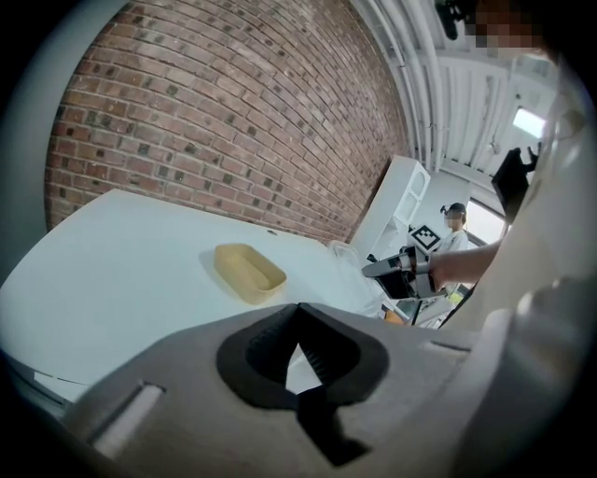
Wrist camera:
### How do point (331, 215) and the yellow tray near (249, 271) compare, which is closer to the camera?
yellow tray near (249, 271)

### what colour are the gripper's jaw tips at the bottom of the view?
black

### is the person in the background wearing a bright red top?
no, the person in the background has a white top on.

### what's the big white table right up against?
the table is next to a brick wall.

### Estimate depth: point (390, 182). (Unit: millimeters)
1269

